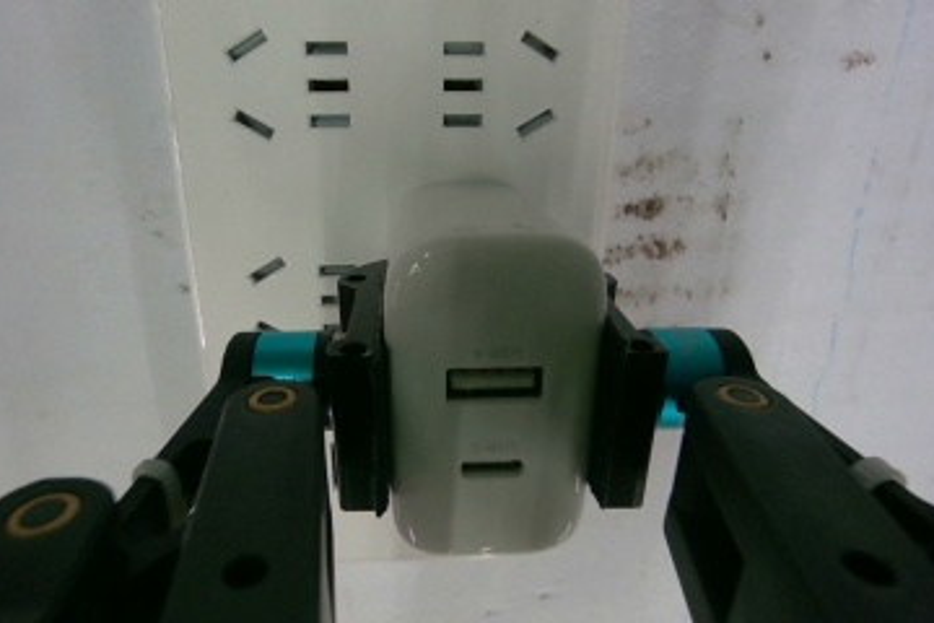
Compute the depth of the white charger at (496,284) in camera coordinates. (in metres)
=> 0.078 m
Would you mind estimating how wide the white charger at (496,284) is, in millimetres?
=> 30 mm
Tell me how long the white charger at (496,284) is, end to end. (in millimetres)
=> 67 mm
